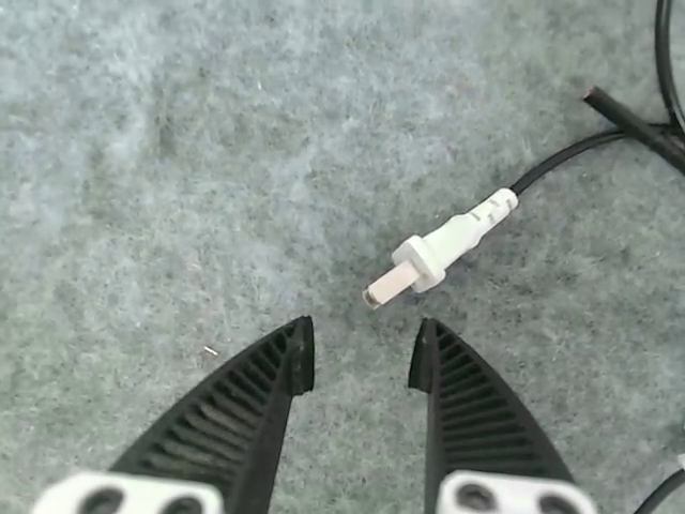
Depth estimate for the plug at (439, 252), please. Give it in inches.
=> 5.2 inches
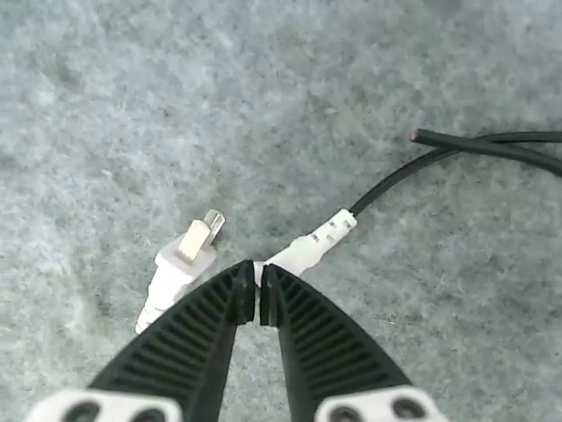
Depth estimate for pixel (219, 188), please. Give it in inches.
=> 5.6 inches
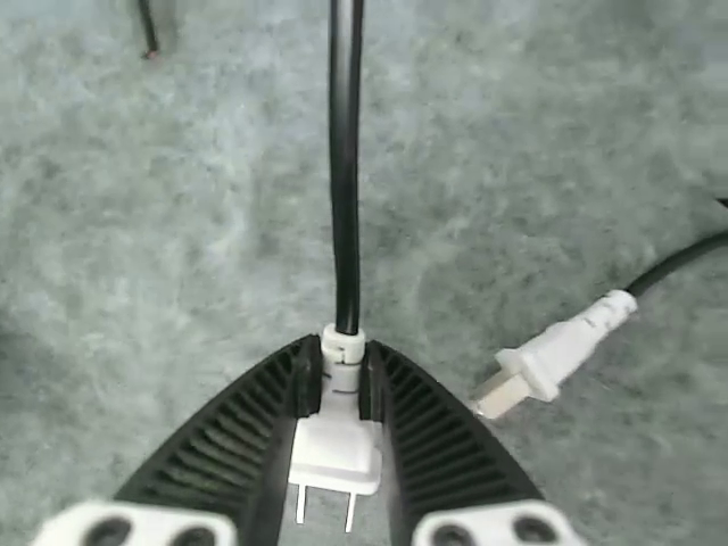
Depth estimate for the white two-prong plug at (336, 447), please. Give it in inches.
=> 5.0 inches
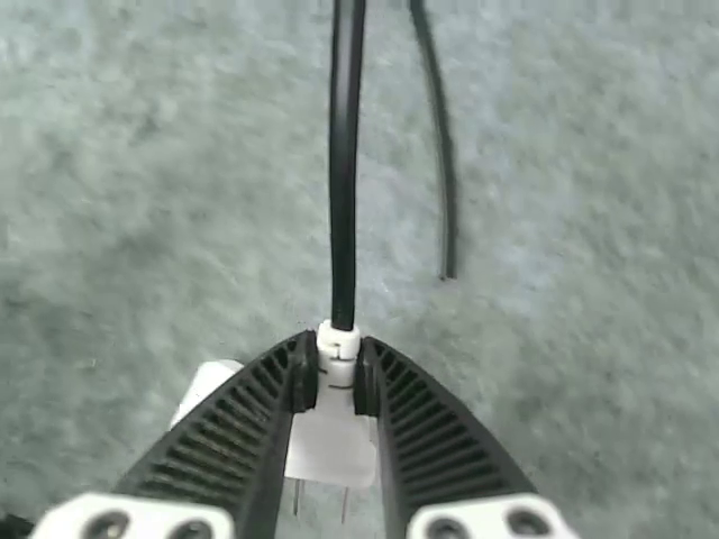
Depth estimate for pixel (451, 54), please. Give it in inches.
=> 8.0 inches
